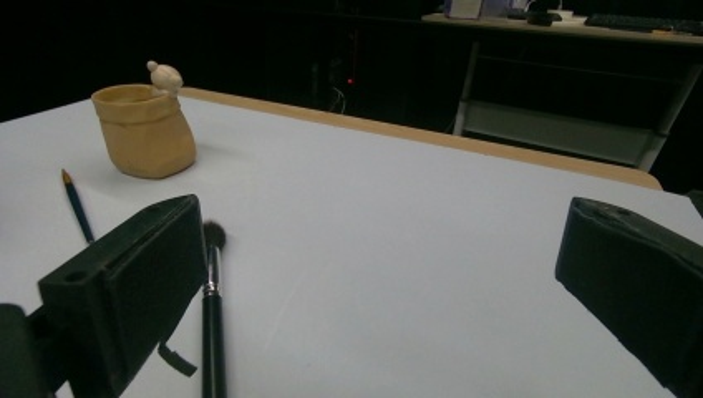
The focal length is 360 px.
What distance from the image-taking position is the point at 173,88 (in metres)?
0.346

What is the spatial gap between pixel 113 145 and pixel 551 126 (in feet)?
5.330

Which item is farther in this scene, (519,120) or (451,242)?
(519,120)

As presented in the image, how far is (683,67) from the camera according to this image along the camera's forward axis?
1241 millimetres

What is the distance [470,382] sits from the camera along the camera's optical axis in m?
0.188

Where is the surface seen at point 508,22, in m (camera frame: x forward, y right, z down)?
(1.092, 0.480, -0.538)

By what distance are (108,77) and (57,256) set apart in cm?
95.0

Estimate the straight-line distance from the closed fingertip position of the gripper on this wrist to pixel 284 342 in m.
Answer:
0.130

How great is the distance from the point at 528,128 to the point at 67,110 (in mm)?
1601

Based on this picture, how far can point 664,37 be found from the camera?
2.934 feet

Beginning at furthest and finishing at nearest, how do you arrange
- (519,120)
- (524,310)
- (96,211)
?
(519,120) > (96,211) > (524,310)

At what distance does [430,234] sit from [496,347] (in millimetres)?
107

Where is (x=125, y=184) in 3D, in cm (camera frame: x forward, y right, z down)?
(35.4, -22.3, -1.4)

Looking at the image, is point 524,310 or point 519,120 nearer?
point 524,310

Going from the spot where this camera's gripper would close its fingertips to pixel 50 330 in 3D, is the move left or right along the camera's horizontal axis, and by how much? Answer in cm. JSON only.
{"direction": "left", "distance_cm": 5.5}

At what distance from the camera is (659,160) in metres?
1.401

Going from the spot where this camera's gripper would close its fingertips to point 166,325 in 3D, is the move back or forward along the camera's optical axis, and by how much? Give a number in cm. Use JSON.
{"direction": "back", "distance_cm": 3.9}

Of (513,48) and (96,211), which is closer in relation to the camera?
(96,211)

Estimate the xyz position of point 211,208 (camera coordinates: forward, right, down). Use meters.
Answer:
(0.322, -0.125, 0.008)

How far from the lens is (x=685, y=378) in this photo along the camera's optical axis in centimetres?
6.1

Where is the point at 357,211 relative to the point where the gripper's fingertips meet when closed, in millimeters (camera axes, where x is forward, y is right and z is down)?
(209, -3, 5)

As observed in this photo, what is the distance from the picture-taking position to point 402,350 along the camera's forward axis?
203mm

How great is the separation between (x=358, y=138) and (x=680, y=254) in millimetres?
412

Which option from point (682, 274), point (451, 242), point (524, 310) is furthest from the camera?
point (451, 242)

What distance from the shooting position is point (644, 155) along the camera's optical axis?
1.390 meters

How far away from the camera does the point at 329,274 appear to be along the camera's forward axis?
25.4 cm

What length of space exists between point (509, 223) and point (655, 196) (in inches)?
6.65
